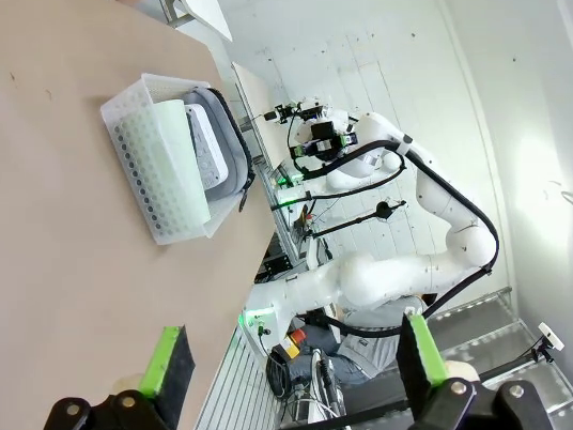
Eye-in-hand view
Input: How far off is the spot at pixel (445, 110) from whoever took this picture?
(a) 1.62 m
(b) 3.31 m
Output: b
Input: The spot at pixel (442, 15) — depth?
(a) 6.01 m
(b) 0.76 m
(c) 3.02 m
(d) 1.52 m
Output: c
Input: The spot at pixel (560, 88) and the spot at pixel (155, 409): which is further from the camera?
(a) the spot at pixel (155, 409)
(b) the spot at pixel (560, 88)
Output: b
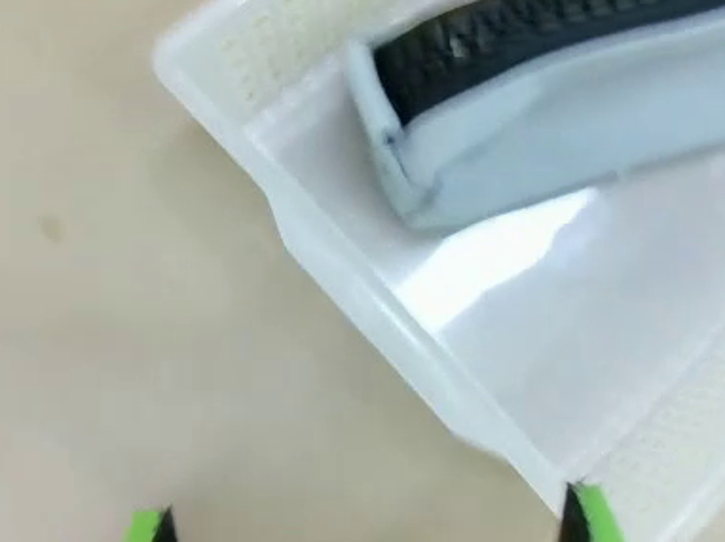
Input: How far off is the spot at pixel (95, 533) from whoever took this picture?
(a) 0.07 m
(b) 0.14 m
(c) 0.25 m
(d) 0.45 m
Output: c
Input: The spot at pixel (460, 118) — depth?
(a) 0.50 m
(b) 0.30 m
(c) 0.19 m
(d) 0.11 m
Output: c
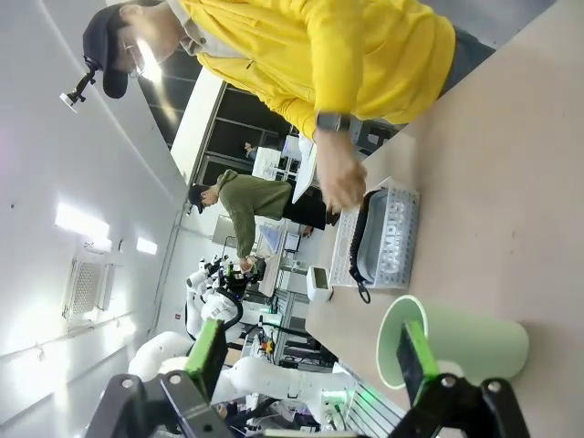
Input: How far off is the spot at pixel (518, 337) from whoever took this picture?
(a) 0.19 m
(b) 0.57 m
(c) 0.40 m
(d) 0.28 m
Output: d
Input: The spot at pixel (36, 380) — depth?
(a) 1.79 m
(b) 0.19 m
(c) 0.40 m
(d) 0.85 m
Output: a
